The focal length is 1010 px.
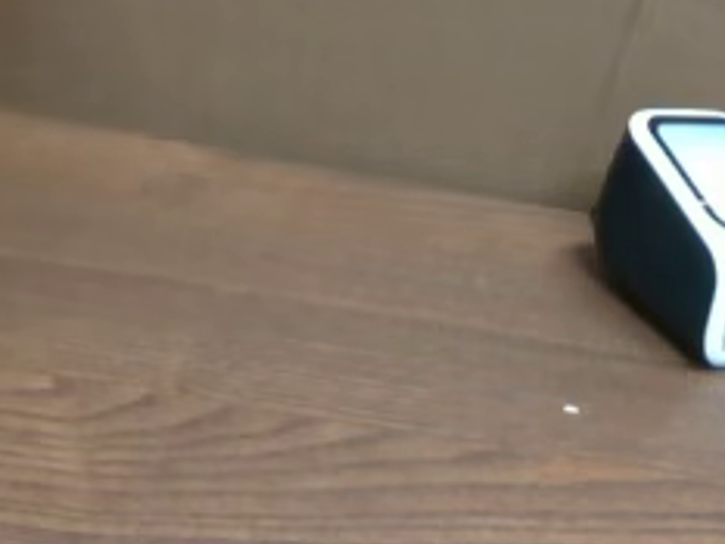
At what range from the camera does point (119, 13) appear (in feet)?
1.954

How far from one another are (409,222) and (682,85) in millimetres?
186

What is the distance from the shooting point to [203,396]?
0.398 meters

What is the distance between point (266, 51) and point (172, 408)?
0.283 metres

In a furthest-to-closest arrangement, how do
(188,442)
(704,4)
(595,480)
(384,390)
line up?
(704,4) → (384,390) → (595,480) → (188,442)

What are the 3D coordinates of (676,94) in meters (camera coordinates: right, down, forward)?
(0.187, -0.105, 0.609)

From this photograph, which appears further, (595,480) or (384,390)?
(384,390)

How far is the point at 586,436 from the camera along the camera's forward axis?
0.422 metres

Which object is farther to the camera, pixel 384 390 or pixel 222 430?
pixel 384 390

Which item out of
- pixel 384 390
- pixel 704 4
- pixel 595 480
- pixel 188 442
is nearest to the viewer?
pixel 188 442

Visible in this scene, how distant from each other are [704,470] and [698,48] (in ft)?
0.929

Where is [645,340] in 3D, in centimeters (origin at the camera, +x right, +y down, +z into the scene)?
(14.1, 3.4, 50.6)

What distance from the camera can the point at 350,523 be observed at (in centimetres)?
35.0

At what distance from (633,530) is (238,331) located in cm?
18.4

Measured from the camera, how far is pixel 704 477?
16.26 inches

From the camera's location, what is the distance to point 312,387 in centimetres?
41.8

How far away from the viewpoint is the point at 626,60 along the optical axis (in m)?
0.600

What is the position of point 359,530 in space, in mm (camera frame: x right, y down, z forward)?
(-1, 90, 348)

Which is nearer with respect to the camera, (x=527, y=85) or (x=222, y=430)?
(x=222, y=430)

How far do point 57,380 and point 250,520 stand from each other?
10.3 cm

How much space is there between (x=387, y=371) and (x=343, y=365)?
0.063ft

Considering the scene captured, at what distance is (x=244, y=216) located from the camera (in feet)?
1.784

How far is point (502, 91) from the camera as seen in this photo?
611mm
